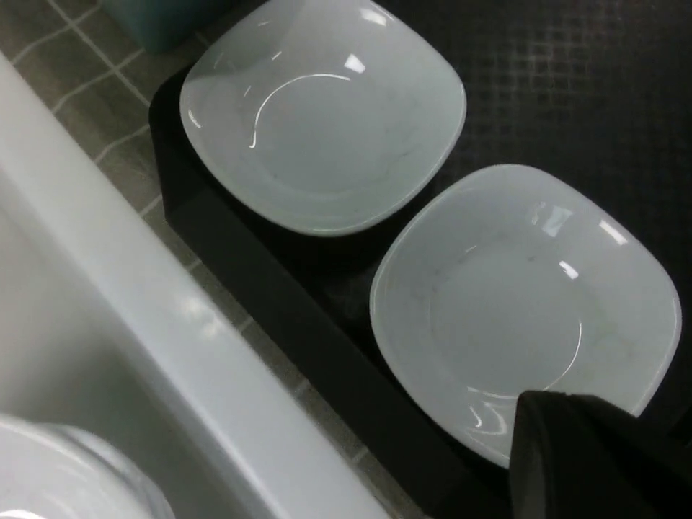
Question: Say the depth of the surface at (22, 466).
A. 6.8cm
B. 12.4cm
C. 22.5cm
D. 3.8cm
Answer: C

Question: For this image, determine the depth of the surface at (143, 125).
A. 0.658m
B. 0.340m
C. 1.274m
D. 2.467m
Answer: B

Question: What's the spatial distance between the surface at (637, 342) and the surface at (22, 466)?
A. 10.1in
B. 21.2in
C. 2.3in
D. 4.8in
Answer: A

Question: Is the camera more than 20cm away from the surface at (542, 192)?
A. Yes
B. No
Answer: A

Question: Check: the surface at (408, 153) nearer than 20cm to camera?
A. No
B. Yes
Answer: A

